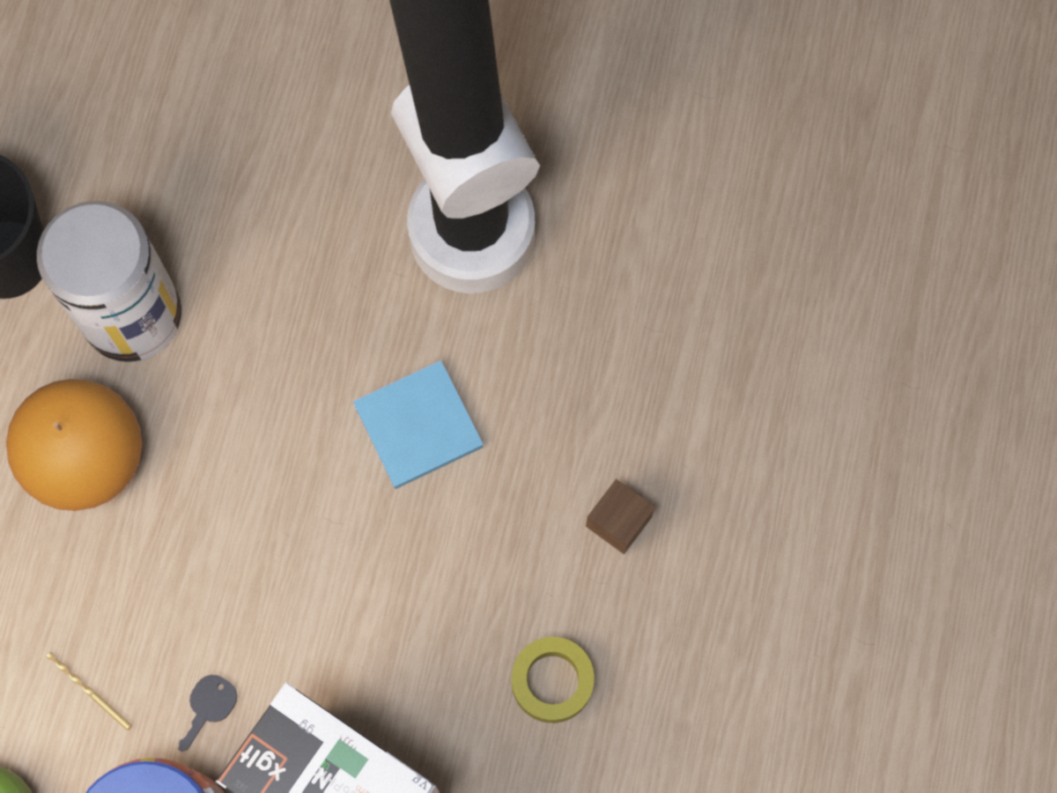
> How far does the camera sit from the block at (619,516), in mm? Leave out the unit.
1157
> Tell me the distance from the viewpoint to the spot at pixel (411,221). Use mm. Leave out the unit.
1207
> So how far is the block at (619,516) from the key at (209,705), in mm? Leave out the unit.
278
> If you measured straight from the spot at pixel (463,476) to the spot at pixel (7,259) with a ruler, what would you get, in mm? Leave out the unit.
313
